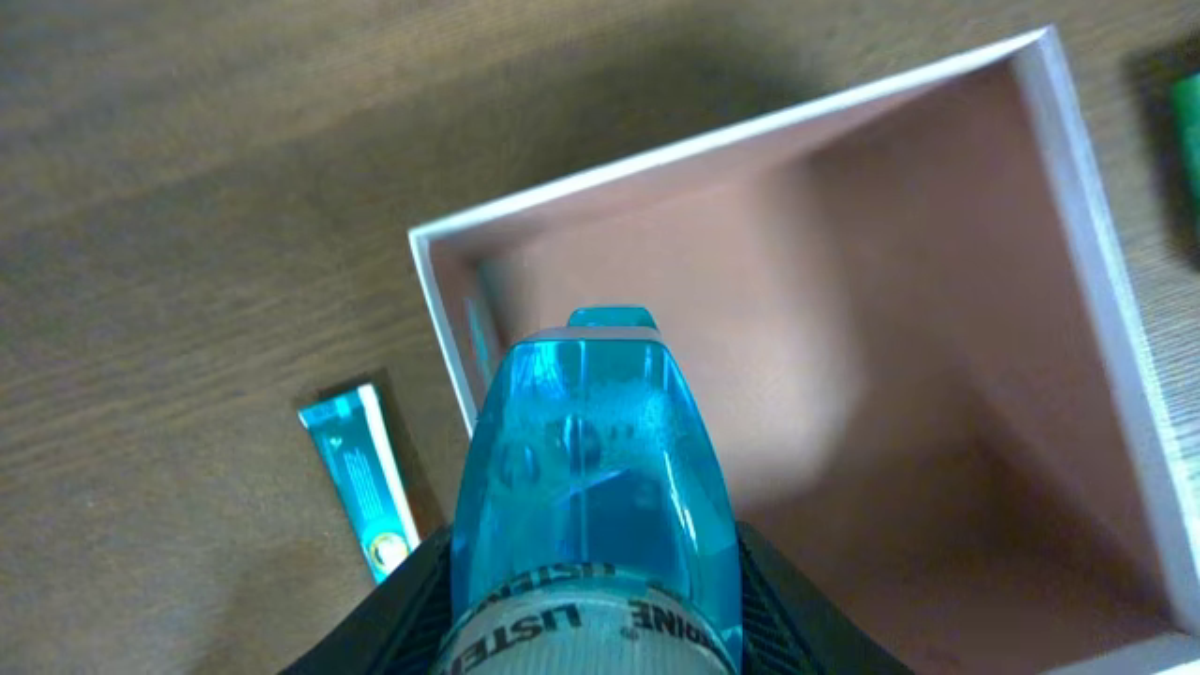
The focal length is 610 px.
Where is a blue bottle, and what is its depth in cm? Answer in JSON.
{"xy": [593, 484], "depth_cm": 7.2}
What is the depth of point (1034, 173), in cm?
18.6
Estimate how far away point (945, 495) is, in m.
0.267
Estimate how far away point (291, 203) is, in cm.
26.7
